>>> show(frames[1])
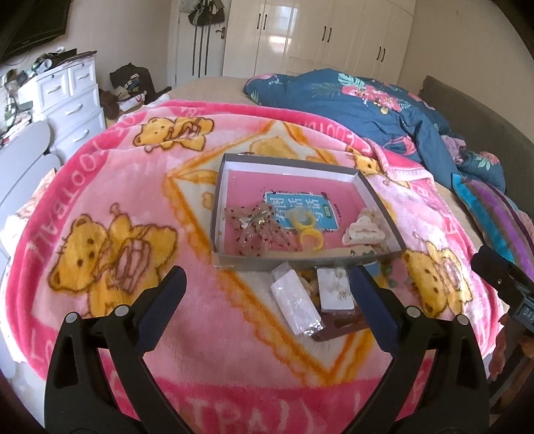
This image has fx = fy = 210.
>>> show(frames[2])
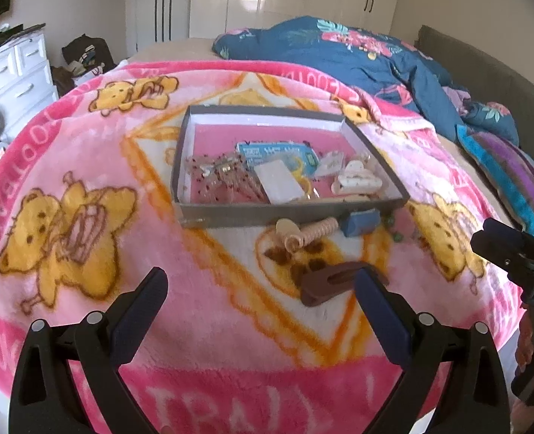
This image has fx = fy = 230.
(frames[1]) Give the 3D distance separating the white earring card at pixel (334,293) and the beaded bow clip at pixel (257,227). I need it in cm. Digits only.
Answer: 13.1
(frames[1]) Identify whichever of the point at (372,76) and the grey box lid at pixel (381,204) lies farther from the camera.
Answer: point at (372,76)
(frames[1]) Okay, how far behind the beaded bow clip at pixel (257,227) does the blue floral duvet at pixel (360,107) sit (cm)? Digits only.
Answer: 27.1
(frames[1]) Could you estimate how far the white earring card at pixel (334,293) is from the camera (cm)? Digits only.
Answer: 21.6
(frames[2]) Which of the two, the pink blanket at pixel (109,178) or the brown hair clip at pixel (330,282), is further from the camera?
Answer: pink blanket
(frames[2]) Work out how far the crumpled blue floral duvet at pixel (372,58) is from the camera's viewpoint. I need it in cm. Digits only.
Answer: 50.4
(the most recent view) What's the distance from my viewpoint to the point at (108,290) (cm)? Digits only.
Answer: 16.2
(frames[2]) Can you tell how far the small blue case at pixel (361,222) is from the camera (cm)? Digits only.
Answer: 24.9
